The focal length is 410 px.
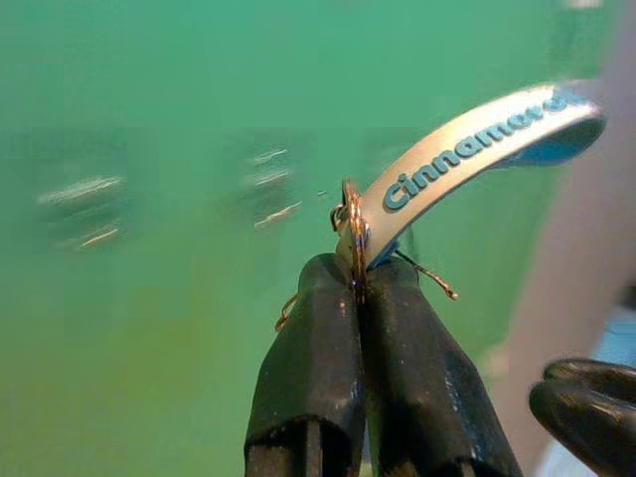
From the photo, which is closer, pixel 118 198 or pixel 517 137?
pixel 517 137

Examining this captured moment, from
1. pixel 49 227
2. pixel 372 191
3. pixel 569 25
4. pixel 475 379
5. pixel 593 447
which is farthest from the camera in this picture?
pixel 569 25

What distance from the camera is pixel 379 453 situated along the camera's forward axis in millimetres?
62

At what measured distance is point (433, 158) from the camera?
0.079m

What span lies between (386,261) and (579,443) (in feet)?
0.427

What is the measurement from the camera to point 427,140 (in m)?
0.080

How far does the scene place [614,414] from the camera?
147mm

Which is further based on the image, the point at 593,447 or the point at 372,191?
the point at 593,447

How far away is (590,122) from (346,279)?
58 millimetres

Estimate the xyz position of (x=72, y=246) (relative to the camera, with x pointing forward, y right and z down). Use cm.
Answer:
(19.2, -12.1, 0.3)

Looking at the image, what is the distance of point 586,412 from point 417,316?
0.130 metres

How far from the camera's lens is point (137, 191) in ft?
0.658

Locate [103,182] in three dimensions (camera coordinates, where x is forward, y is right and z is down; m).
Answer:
(0.191, -0.105, -0.028)

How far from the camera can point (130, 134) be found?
0.625 feet

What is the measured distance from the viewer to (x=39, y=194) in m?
0.178

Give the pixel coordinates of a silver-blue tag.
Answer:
(476,149)

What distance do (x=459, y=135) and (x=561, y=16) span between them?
1.148 feet

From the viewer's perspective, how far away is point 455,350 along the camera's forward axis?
2.58 inches
